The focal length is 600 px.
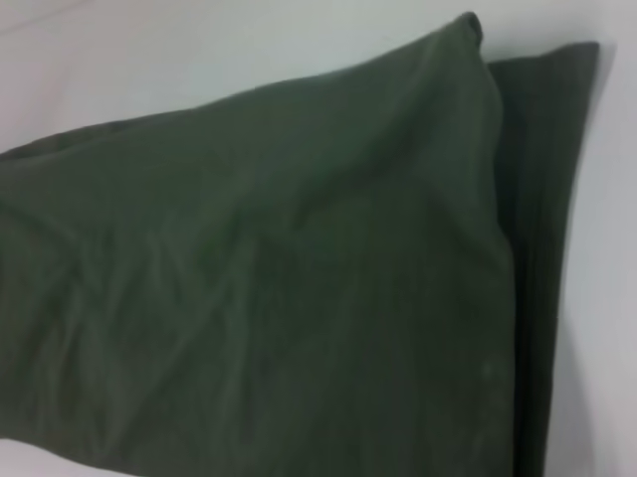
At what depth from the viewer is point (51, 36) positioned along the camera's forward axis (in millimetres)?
617

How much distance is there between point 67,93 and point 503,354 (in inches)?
18.37

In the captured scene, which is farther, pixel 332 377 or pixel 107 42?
pixel 107 42

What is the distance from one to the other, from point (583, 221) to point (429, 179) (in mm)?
70

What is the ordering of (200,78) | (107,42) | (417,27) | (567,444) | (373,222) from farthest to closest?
(107,42)
(200,78)
(417,27)
(373,222)
(567,444)

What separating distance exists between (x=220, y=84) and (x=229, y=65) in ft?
0.054

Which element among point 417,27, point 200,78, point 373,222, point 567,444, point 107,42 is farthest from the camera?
point 107,42

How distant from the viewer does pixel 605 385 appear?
0.227m

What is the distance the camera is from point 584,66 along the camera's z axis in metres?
0.274

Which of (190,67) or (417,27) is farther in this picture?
(190,67)

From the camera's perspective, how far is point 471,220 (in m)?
0.269

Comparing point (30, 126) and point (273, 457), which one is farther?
point (30, 126)

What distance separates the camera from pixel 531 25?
30.5cm

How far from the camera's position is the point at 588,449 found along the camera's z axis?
0.727ft

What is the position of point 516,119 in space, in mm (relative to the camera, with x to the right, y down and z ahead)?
(90, -57, 285)

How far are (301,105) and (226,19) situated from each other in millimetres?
157

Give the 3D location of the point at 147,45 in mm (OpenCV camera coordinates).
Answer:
(-147, -164, 507)

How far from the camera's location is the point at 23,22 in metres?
0.671

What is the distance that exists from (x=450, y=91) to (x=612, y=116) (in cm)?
7.3

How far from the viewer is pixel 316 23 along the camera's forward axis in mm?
401

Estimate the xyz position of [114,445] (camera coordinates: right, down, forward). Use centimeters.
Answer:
(-11.1, 10.9, 32.3)

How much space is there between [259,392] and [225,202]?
11.0 centimetres

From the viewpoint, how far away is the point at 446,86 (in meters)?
0.295
